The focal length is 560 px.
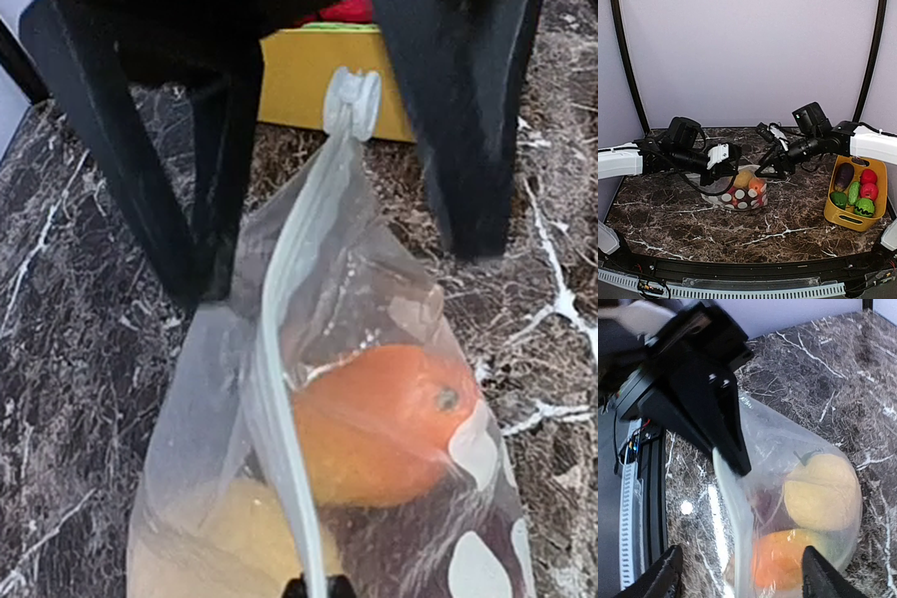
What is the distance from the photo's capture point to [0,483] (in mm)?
378

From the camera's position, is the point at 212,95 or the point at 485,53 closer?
the point at 485,53

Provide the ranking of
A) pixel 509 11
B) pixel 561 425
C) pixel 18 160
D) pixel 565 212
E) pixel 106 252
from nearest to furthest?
pixel 509 11
pixel 561 425
pixel 565 212
pixel 106 252
pixel 18 160

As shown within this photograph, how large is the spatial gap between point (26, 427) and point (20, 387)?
4.1cm

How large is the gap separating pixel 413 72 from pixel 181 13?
85 millimetres

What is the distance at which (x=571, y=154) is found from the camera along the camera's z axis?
35.6cm

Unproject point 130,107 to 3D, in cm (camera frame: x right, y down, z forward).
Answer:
(-3.6, -4.0, 11.0)

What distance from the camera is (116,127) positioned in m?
0.106

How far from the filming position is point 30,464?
376mm

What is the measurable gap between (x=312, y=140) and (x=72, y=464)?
31.4cm

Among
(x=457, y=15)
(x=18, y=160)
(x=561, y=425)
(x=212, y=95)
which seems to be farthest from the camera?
(x=18, y=160)

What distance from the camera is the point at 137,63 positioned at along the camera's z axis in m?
0.120

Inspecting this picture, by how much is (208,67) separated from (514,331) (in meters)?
0.243

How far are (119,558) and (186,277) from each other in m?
0.277

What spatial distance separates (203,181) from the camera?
0.132 meters

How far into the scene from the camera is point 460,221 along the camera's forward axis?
75 mm

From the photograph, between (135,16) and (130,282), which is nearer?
(135,16)

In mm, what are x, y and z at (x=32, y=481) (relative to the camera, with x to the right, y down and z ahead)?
(-199, 136, 368)

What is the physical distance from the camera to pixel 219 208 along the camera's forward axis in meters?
0.130

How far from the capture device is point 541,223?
13.26 inches

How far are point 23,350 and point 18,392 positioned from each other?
40 mm

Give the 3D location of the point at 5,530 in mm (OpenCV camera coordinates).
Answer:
(-220, 173, 354)

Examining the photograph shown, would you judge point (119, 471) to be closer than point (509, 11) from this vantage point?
No
